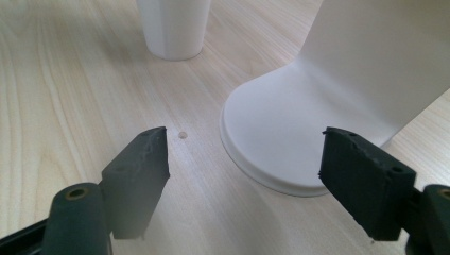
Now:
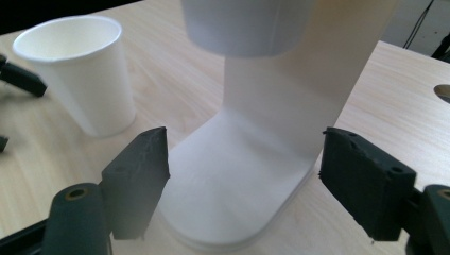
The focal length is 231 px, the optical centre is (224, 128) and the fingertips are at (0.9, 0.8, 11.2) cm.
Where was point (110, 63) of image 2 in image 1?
out of view
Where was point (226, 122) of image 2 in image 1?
[300, 73]
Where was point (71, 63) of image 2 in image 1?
out of view
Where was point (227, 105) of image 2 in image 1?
[306, 55]
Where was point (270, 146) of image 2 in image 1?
[348, 104]
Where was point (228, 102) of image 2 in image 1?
[308, 53]
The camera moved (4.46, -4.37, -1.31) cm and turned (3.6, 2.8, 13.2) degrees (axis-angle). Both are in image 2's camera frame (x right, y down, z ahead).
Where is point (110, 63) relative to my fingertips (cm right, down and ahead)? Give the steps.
Same point in image 1: out of view, so can't triangulate
Depth by eye ≈ 18.2 cm
Right of the camera = (x - centre x) × depth / focal length = (110 - 224) × 18.2 / 231 = -9.0 cm
Down from the camera = (y - centre y) × depth / focal length = (63 - 128) × 18.2 / 231 = -5.1 cm
From the fingertips = (right, down, depth) - fingertips = (-9.0, -5.1, 18.2) - (0.9, 0.8, 11.2) = (-9.9, -5.9, 7.0) cm
Between the fingers? no
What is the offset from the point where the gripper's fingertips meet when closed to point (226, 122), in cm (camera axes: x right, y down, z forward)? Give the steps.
Same point in image 1: (300, 73)
Lens distortion: small
Corrected for the turn = (300, 73) rotated by (-3.6, -2.8, -13.2) degrees = (274, 75)
Disparity in x = 274 - 226 = 48 px
Pixels from centre = 274 - 224 = 50 px
Depth = (focal length × move right - pixels from centre × move ahead) / disparity = (231 × 4.46 - 50 × (-1.31)) / 48 = (1030.26 - (-65.5)) / 48 = 1095.76 / 48 = 22.8 cm
Right of the camera = (x - centre x) × depth / focal length = (226 - 224) × 22.8 / 231 = 0.2 cm
Down from the camera = (y - centre y) × depth / focal length = (122 - 128) × 22.8 / 231 = -0.6 cm
From the fingertips = (right, down, depth) - fingertips = (0.2, -0.6, 22.8) - (0.9, 0.8, 11.2) = (-0.7, -1.4, 11.6) cm
Between the fingers? no
